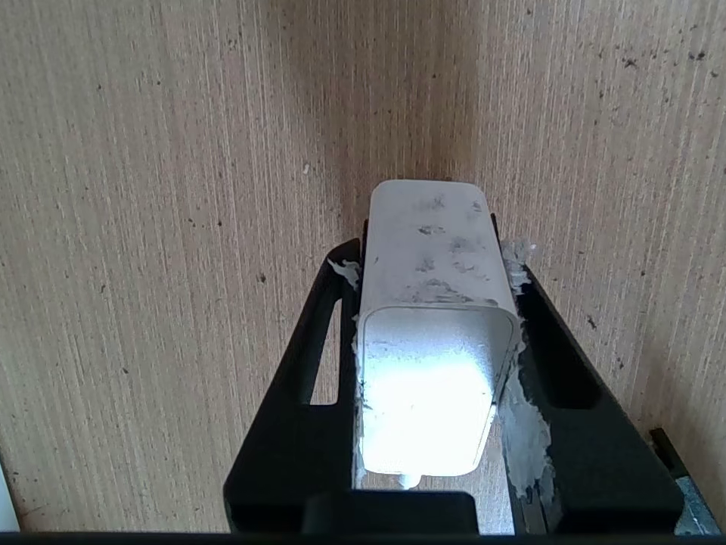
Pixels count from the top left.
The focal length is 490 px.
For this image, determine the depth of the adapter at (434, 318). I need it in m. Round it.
0.09 metres

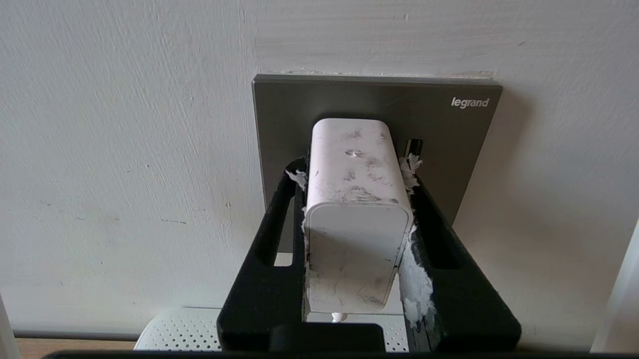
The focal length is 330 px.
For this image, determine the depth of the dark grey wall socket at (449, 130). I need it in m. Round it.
0.12 metres

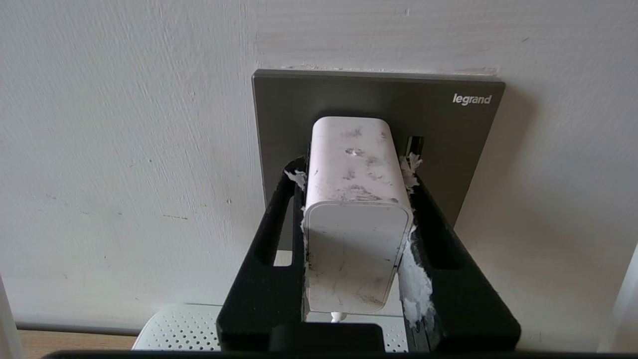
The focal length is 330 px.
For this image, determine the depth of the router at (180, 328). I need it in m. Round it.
0.19 metres

